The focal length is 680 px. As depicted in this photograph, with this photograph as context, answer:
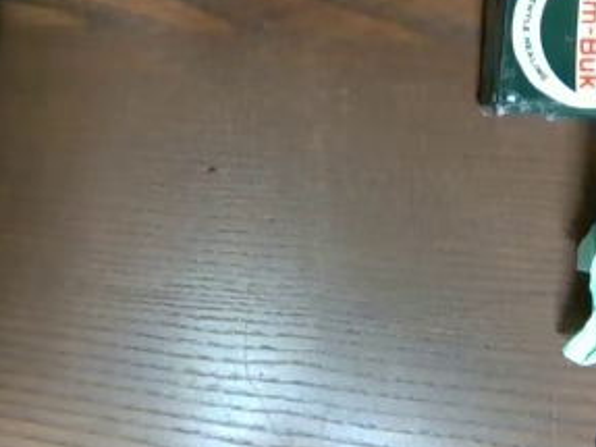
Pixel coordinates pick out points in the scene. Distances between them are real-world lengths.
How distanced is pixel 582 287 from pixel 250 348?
0.135 m

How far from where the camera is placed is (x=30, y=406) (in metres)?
0.284

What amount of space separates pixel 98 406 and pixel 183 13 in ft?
0.543

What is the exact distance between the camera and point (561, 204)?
0.879 feet

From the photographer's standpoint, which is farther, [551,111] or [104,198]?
[104,198]

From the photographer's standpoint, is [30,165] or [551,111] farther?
[30,165]

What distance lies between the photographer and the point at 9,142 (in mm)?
269

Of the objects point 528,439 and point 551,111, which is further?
point 528,439

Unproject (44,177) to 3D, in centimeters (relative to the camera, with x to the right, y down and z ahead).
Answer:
(-10.4, -1.9, 27.0)

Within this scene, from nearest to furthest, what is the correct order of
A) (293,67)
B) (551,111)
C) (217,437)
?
(551,111) → (293,67) → (217,437)

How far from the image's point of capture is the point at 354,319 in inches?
10.87

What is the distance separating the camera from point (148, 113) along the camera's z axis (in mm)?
266

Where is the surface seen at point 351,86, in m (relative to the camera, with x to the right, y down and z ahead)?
(0.021, -0.054, 0.263)

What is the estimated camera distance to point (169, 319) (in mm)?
278

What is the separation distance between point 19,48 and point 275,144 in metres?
0.110

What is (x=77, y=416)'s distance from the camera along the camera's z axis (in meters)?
0.284

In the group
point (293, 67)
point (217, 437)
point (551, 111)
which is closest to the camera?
point (551, 111)

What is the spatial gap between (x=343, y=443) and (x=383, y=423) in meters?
0.019

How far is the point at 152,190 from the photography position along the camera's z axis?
0.887ft

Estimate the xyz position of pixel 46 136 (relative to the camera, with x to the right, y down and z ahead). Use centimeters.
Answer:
(-10.2, -3.5, 26.8)

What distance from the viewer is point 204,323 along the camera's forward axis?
0.278 meters

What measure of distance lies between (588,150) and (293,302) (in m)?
0.130

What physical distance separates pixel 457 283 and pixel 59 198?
0.165m
